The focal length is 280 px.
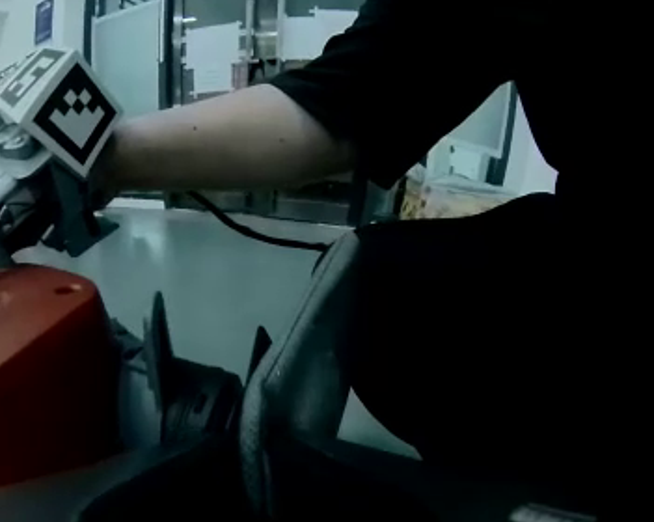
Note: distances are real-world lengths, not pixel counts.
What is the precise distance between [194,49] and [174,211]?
1318 millimetres

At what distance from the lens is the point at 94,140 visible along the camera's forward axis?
152mm

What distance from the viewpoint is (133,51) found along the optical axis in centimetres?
176.1

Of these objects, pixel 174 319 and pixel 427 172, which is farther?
pixel 427 172

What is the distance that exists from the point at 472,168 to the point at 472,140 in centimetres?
19.9

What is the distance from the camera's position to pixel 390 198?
2.193 metres

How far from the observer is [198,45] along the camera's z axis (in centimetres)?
176.4

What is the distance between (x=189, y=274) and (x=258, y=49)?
174.5 cm

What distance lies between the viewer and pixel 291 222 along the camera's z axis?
83.53 inches

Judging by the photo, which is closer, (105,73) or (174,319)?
(174,319)

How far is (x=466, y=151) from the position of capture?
201.6 centimetres

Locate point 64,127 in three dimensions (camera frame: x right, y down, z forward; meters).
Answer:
(-0.160, -0.095, 0.124)

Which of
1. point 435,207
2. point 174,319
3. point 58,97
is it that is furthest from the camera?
point 435,207

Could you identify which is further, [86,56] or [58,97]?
[86,56]

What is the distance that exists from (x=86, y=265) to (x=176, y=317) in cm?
68.7

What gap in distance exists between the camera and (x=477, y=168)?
205.4cm

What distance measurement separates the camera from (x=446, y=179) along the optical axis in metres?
1.590

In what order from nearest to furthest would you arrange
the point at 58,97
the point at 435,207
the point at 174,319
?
the point at 58,97
the point at 174,319
the point at 435,207

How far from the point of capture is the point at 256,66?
182.1cm

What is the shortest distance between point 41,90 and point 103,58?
298.8cm

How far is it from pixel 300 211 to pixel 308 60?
109.0cm

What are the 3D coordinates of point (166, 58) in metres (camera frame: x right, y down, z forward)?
(-1.136, -1.650, 1.751)

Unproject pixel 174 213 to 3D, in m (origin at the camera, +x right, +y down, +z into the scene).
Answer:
(-1.205, -0.416, 2.037)
